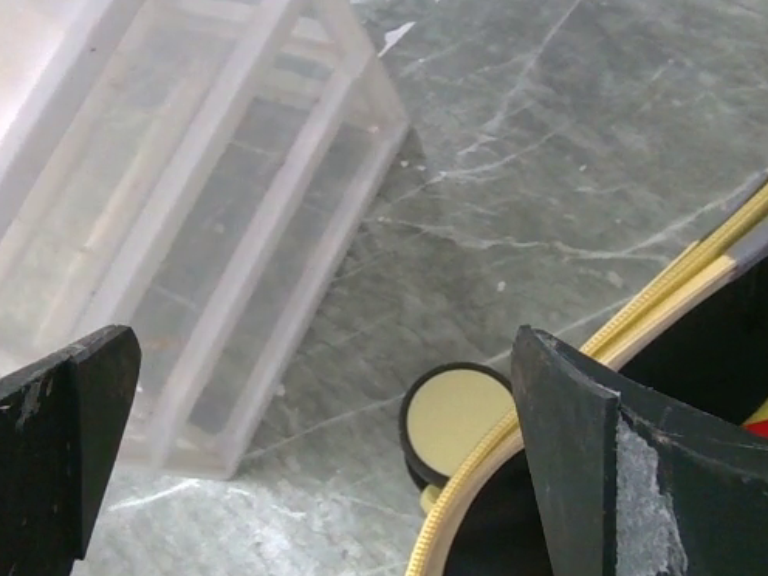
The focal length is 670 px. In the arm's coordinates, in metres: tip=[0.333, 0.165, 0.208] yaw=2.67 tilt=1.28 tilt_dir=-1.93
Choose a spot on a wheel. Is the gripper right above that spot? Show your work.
Wheel: at (456, 411)
Spot straight below the gripper: (458, 432)
Gap right in the image ≈ -0.001 m
Gap up in the image ≈ 0.008 m
Image right, in the arm's axes = (cos(yaw), sin(yaw)) = (cos(2.67), sin(2.67)) = (-0.891, 0.454)
Image up, in the arm's axes = (-sin(yaw), cos(yaw)) = (-0.454, -0.891)
Move = gap right · image right + gap up · image up = -0.001 · (-0.891, 0.454) + 0.008 · (-0.454, -0.891) = (-0.003, -0.008) m
Goal = tip + move = (0.333, 0.165) + (-0.003, -0.008) = (0.330, 0.157) m
Length of the move = √((-0.003)² + (-0.008)²) = 0.009 m
Lined up (within 0.02 m)? 0.009 < 0.02, so yes
